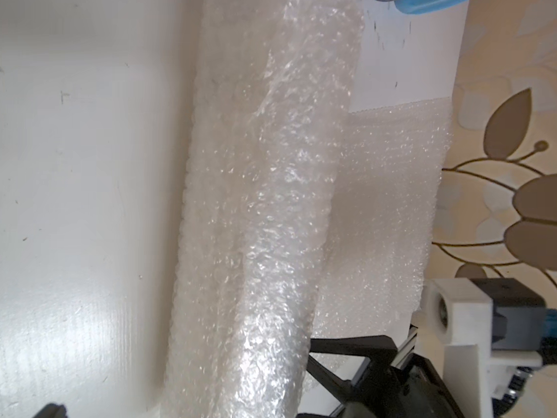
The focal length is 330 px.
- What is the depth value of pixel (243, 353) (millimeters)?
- The camera is 189 mm from pixel (243, 353).
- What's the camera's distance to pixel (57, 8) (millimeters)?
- It's about 147 mm away.
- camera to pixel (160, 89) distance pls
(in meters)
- 0.198 m.
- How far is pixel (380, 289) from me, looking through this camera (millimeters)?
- I'd estimate 554 mm.
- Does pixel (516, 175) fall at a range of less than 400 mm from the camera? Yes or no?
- no
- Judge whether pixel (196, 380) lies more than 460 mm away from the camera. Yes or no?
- no
